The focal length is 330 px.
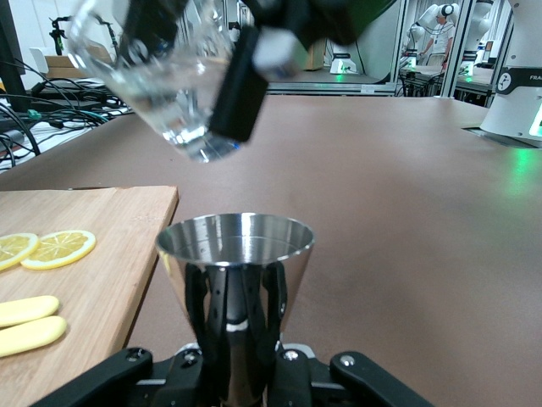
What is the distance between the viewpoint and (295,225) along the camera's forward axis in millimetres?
128

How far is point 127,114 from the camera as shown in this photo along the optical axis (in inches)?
37.74

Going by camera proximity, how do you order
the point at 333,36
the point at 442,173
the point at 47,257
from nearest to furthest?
the point at 333,36 → the point at 47,257 → the point at 442,173

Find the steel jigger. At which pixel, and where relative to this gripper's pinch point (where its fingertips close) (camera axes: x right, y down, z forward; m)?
(235, 292), offset (0.000, -0.039, -0.075)

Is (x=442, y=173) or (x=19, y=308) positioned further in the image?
(x=442, y=173)

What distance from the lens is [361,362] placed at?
10.5cm

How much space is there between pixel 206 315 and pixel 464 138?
0.817 meters

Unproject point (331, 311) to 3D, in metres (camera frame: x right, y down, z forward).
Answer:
(0.044, 0.080, 0.250)

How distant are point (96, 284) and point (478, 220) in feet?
1.333

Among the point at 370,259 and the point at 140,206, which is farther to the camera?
the point at 140,206

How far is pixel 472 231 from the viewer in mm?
365

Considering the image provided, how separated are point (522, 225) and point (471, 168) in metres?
0.207

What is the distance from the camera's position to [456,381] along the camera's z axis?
0.198 metres

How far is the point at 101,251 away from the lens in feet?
0.940

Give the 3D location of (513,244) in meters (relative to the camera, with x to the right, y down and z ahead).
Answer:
(0.250, 0.039, 0.340)

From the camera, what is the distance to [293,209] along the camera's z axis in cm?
40.8

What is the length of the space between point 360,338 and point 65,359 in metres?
0.185

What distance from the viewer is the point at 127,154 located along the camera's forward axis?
23.62 inches
